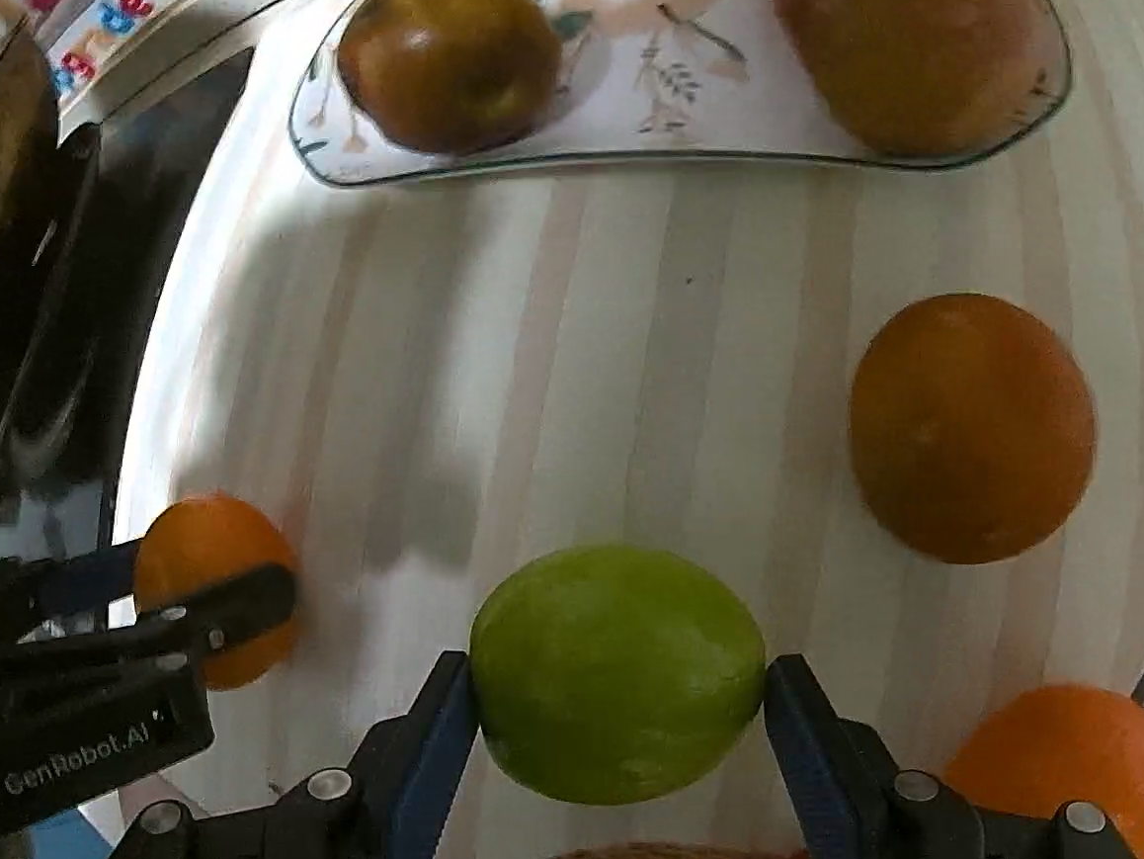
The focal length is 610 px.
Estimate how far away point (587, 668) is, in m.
0.096
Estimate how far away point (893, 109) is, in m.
0.101
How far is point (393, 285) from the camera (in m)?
0.184
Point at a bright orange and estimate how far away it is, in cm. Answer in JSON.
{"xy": [209, 539], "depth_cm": 14.9}
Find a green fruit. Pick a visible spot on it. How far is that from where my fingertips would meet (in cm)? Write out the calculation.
Where the fingertips would meet: pixel (628, 676), depth ≈ 12.9 cm
Green fruit: pixel (615, 664), depth ≈ 9.6 cm
Forward = object depth − fingertip depth = 9.6 − 12.9 = -3.3 cm
Right of the fingertips ≈ -0.2 cm
Down from the fingertips ≈ -1.1 cm
Straight-line distance = √(forward² + right² + down²) = √((-3.3)² + (-0.2)² + (-1.1)²) = 3.5 cm
